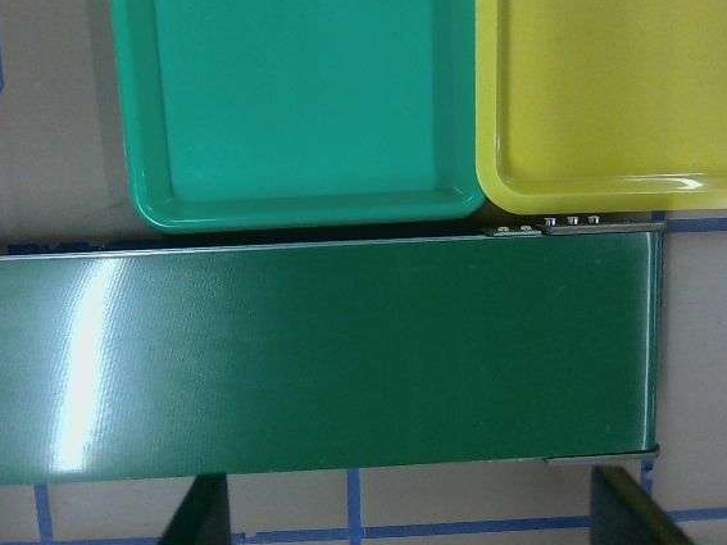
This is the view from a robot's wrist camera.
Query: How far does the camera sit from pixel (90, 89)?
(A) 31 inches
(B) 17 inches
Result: B
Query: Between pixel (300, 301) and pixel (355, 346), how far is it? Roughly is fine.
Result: 2 inches
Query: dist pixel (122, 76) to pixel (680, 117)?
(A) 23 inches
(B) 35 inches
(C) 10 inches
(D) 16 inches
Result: D
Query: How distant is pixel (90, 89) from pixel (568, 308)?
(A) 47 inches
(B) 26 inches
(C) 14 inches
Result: C
